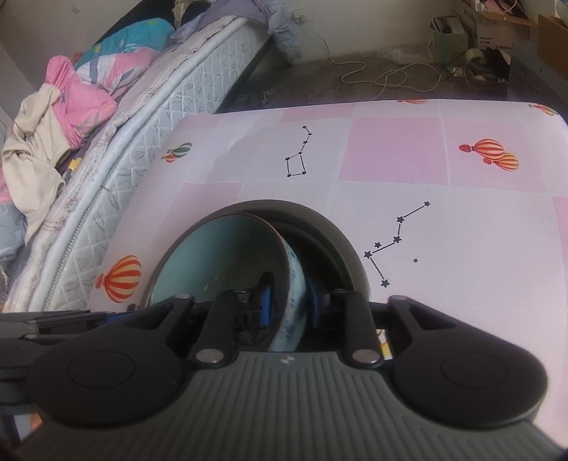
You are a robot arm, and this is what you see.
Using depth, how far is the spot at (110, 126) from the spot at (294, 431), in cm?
about 72.3 centimeters
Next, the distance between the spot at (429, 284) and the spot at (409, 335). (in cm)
about 11.6 centimeters
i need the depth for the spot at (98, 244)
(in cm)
about 51.2 centimeters
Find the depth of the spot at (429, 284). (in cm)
about 16.0 centimeters
